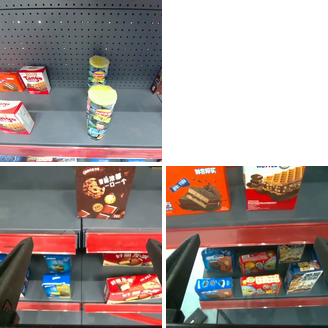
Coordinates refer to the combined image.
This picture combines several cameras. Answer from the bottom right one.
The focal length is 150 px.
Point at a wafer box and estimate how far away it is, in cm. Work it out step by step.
Position in the image: (274, 186)
Endpoints: (245, 188), (299, 188)
Span in pixels = 299 - 245 = 54 px
True span ≈ 9.3 cm
Distance = focal length · true span / span in pixels = 150 · 9.3 / 54 = 25.8 cm
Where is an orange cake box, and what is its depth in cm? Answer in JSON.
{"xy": [175, 188], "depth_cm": 25.5}
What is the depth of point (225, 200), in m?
0.278
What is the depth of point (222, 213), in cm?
29.4
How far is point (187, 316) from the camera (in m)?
1.020
